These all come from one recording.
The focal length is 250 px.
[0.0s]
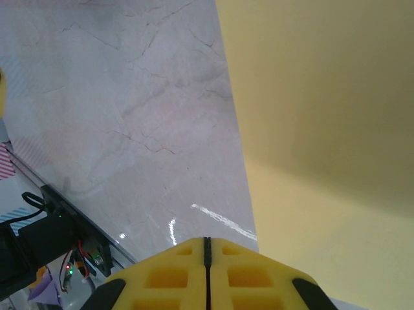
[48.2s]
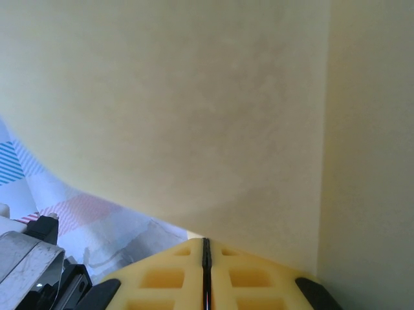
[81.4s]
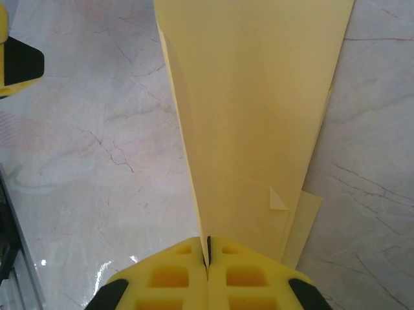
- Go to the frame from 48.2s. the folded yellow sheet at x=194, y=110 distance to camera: 0.086 m
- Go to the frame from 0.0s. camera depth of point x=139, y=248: 0.269 m
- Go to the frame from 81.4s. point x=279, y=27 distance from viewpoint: 0.112 m
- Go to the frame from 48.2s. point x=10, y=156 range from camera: 0.525 m
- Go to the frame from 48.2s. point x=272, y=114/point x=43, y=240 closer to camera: point x=272, y=114
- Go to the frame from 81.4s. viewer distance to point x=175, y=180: 0.145 m
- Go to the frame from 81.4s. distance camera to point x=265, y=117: 0.111 m
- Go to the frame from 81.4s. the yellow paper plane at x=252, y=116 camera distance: 0.115 m
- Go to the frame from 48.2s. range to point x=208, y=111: 0.081 m
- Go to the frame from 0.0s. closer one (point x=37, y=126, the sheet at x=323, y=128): the sheet at x=323, y=128
